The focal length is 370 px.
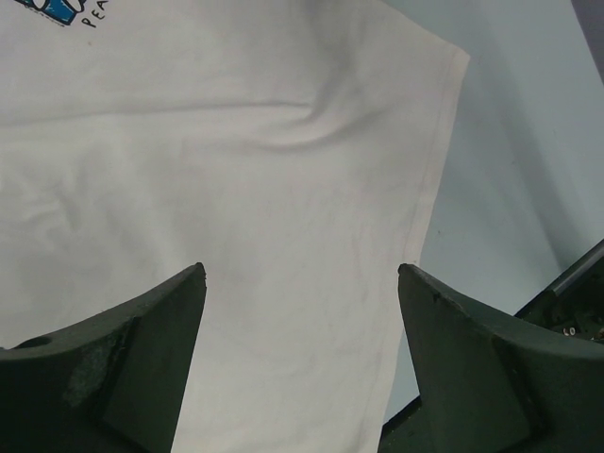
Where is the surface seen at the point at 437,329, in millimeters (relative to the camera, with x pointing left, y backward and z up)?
(-39, -108, -30)

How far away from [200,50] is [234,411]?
30.8 centimetres

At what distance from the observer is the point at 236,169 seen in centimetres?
32.4

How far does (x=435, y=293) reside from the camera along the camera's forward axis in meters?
0.111

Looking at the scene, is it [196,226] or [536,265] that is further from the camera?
[536,265]

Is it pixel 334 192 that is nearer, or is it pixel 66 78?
pixel 66 78

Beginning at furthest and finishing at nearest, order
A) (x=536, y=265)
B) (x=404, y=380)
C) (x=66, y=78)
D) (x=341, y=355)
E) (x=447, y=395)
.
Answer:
(x=536, y=265)
(x=404, y=380)
(x=341, y=355)
(x=66, y=78)
(x=447, y=395)

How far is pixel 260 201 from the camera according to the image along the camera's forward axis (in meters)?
0.330

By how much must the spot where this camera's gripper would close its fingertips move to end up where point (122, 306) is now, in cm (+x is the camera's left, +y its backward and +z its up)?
(4.9, 4.7, -0.4)

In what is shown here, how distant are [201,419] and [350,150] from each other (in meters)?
0.276

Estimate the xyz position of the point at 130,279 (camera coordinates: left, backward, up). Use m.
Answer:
(0.133, -0.279, -0.038)

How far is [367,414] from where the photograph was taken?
0.347m

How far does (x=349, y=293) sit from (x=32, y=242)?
26.1 centimetres

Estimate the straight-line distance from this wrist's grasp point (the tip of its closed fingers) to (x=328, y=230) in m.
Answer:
0.208

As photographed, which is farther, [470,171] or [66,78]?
[470,171]

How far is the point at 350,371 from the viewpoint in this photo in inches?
13.62

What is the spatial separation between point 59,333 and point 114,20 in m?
0.302

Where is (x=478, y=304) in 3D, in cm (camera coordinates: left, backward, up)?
(-4.9, -10.3, -2.1)

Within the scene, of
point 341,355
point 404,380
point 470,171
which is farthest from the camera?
point 470,171

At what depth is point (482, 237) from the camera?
438 mm

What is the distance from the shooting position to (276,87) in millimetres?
349

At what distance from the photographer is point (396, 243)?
386 millimetres

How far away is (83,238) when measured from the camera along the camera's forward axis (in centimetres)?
27.0

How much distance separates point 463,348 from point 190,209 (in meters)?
0.257

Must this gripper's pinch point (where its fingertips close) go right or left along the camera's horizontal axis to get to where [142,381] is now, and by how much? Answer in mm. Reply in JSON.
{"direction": "left", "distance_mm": 39}

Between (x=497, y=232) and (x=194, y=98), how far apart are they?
0.376 meters

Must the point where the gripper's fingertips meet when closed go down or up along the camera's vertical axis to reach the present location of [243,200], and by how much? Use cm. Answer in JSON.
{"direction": "up", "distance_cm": 4.3}
